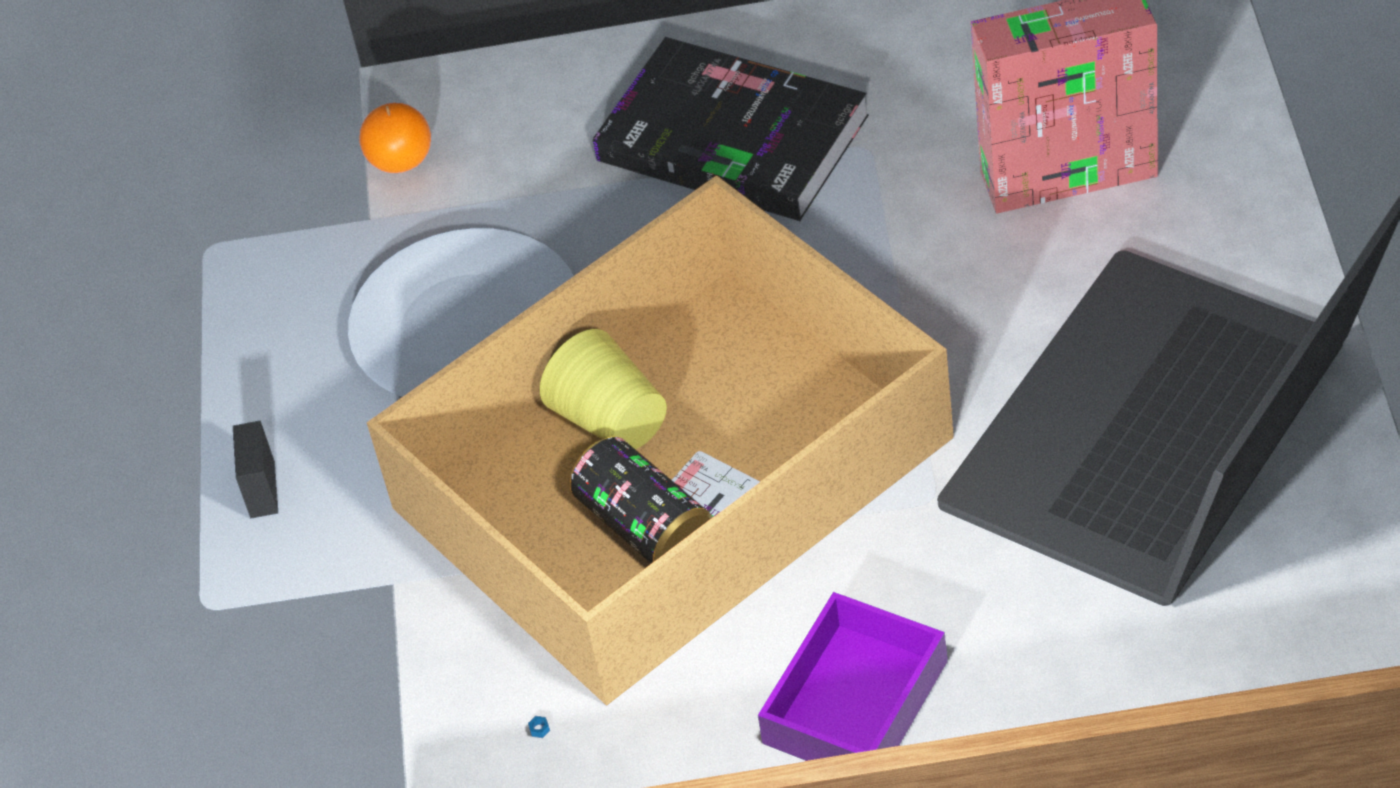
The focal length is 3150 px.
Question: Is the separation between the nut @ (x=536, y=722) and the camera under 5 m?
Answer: Yes

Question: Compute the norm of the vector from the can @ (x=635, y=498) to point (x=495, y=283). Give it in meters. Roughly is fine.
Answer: 0.4 m

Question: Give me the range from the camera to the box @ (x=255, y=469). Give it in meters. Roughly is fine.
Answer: 2.8 m

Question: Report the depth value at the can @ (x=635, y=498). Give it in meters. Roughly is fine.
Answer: 2.7 m

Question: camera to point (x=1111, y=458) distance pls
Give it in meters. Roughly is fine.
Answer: 2.7 m

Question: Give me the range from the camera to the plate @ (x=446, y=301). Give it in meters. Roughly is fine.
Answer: 2.9 m

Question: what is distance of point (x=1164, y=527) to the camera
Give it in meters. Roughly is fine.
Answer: 2.7 m

